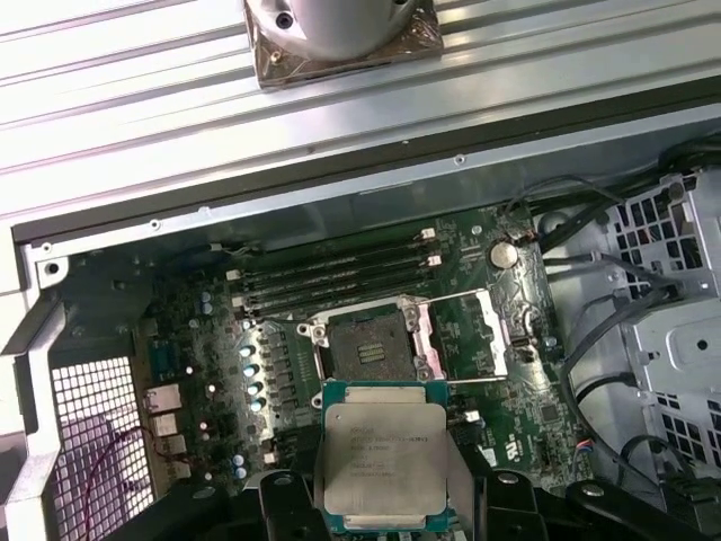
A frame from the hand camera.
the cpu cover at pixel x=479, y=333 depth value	34 cm
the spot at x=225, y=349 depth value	34 cm
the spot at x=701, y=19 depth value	37 cm
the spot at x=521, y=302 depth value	34 cm
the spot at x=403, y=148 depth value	20 cm
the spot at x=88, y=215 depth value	20 cm
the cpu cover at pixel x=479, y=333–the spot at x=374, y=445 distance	20 cm
